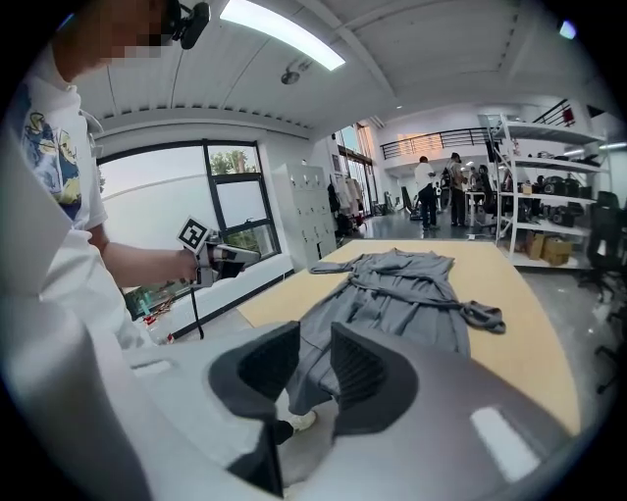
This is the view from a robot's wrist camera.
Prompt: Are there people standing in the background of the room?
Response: Yes, there are.

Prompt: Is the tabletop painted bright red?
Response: No, the tabletop is a light wood colour.

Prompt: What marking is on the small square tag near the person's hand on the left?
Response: It has a black and white blocky pattern, like a printed marker code.

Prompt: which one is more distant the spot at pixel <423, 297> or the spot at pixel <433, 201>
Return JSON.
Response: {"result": "spot at pixel <433, 201>"}

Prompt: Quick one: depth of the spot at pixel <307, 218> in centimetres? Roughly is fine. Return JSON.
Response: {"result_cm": 241}

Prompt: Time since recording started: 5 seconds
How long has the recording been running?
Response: The recording has been running for 5 seconds.

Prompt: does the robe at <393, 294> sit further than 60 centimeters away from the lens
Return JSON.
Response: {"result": false}

